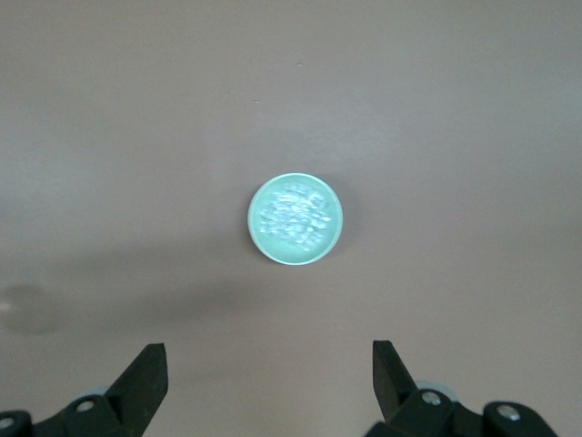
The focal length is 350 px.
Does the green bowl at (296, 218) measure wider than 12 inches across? No
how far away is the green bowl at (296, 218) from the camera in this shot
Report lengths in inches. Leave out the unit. 21.4
